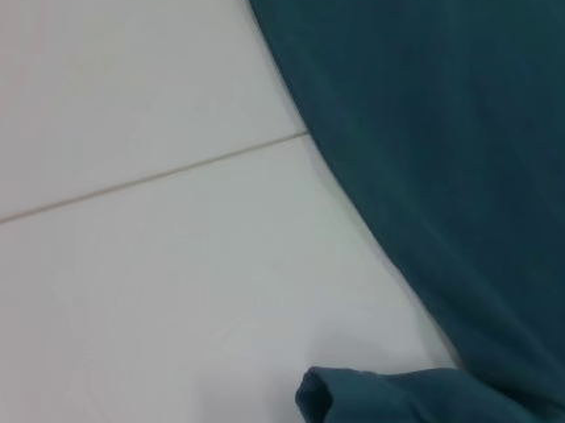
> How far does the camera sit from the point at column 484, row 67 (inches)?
14.4 inches
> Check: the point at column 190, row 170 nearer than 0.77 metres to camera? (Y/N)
Y
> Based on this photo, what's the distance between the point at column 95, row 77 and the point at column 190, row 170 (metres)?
0.069 metres
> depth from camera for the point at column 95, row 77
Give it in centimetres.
36.5 centimetres
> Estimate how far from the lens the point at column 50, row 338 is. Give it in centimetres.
29.1 centimetres
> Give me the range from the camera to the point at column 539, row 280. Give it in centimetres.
29.8 centimetres
